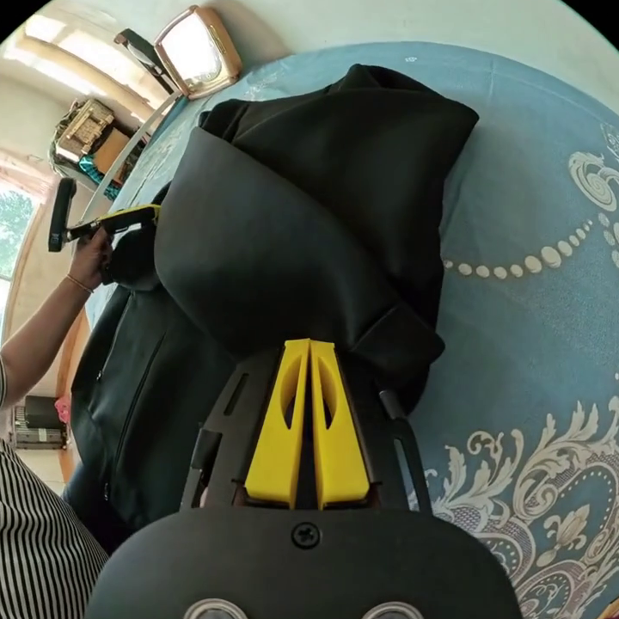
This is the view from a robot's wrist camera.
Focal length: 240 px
In this picture, how far from the camera is the spot at pixel (464, 499) in centimeters? Number only.

12.8

So how far away from us is the spot at pixel (132, 309) in this picture in centimeters? Number only.

39.5

Looking at this photo, what's the depth of the spot at pixel (522, 401) in centimeters? Number only.

13.6

